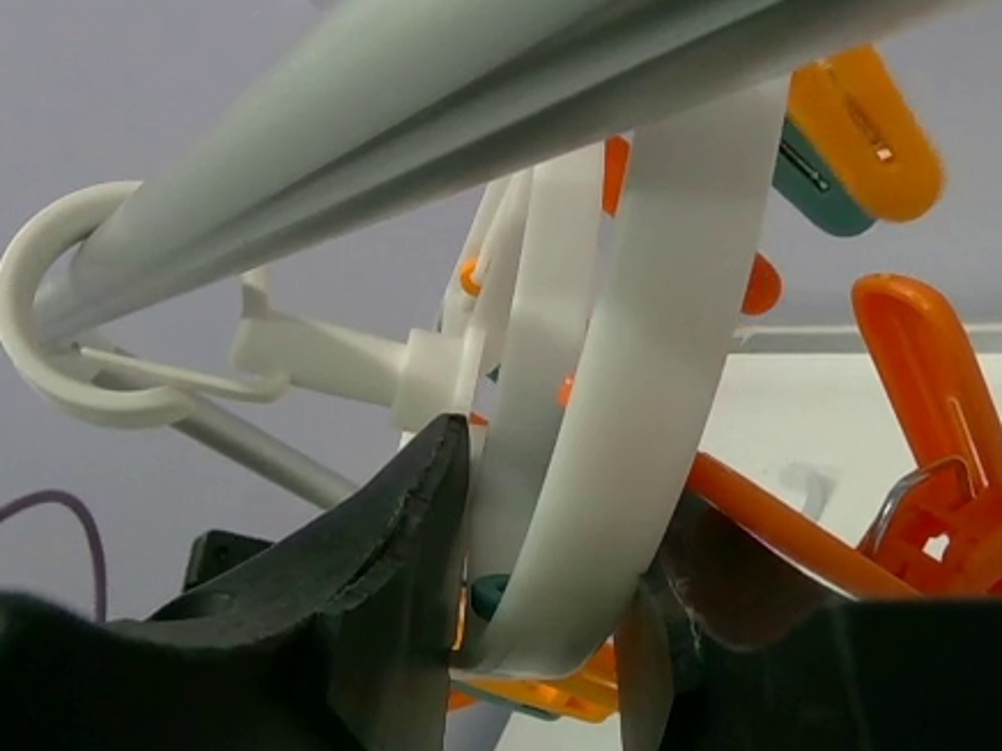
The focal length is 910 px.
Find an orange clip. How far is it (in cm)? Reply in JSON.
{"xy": [849, 109], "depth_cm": 12.8}
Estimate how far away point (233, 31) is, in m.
0.71
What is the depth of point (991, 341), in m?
0.66
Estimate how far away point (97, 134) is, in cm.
64.8
